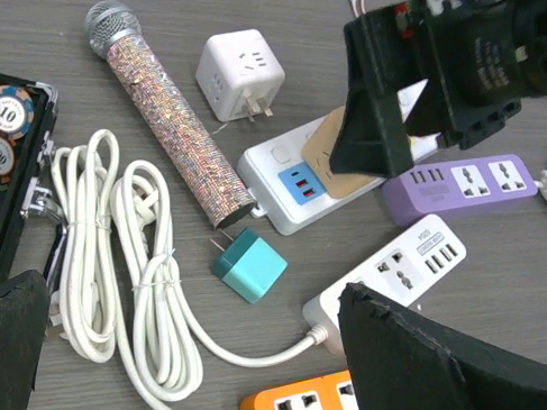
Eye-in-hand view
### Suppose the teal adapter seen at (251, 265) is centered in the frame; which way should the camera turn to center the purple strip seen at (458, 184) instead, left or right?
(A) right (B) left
(A)

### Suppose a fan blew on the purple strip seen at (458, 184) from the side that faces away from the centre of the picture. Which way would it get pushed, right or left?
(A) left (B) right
(A)

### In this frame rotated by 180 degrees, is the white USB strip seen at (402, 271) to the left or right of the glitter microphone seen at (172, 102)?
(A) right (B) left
(B)

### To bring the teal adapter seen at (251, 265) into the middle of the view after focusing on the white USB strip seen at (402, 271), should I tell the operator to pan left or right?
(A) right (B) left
(B)

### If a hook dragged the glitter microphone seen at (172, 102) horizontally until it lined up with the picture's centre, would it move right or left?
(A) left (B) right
(B)

